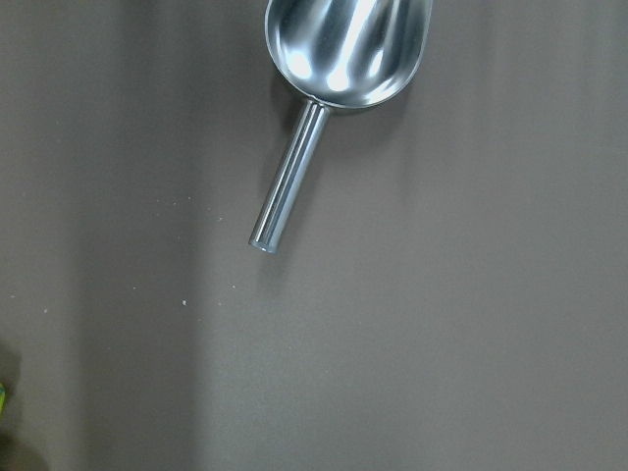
nearest pick (point (494, 313), the scoop at (342, 49)): The scoop at (342, 49).
3D distance between the scoop at (342, 49) and point (110, 91): 16.1 centimeters.
distance point (348, 232) to point (494, 313): 12.9 centimeters.
3D distance between point (130, 171) and point (359, 380): 22.8 centimeters.
